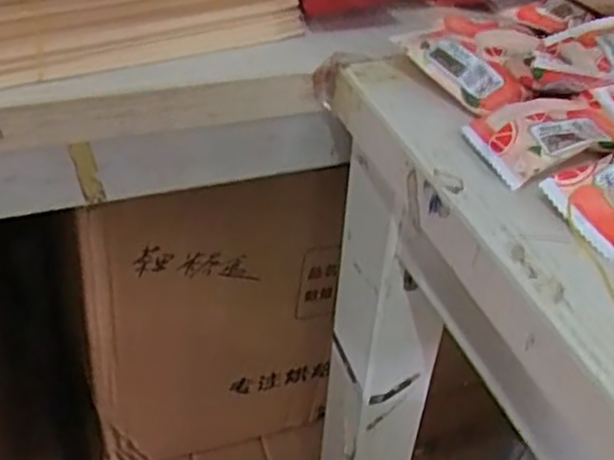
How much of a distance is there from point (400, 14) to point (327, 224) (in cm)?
18.7

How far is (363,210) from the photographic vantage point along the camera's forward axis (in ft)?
1.244

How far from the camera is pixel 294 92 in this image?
358 mm

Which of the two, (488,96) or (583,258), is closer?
(583,258)

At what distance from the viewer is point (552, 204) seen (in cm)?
27.0

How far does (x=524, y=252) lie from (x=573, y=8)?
198 mm

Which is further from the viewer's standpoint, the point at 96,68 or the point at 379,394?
the point at 379,394

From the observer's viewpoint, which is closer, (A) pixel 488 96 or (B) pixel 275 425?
(A) pixel 488 96

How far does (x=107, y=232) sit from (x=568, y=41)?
12.30 inches

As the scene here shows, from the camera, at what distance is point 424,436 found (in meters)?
0.726

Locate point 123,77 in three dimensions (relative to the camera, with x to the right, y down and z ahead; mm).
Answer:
(-86, -72, 340)

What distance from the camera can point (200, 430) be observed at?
663 mm

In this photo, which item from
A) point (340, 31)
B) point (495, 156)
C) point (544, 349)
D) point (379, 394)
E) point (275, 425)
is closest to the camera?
point (544, 349)

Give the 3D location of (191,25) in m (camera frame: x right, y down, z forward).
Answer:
(-0.056, -0.100, 0.352)

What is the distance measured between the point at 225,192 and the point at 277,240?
77 millimetres

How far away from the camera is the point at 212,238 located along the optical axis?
1.711ft

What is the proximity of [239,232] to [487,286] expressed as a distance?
0.941 ft

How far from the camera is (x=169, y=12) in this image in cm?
35.1

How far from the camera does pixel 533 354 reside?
24.4 centimetres

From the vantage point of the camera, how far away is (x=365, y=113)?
331 millimetres

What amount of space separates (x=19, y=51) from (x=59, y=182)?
0.228 ft

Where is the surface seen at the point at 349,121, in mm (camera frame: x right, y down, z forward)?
(20, -52, 347)

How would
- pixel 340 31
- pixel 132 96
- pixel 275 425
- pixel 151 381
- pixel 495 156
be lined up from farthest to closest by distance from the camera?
pixel 275 425
pixel 151 381
pixel 340 31
pixel 132 96
pixel 495 156
